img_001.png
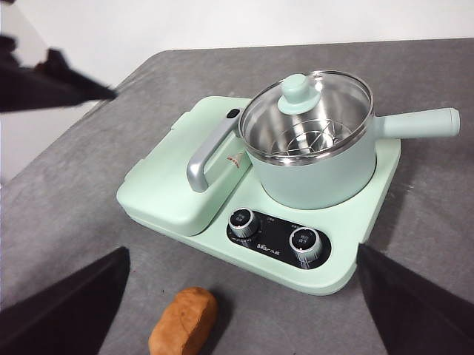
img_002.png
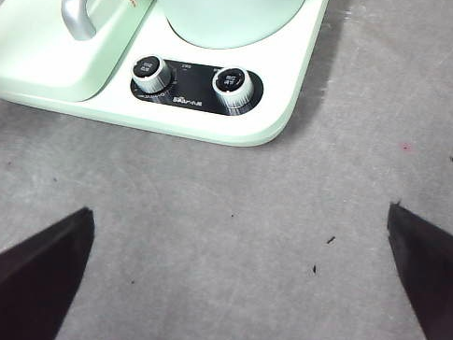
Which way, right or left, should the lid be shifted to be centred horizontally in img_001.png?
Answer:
Left.
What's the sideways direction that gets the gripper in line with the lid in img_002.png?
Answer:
Left.
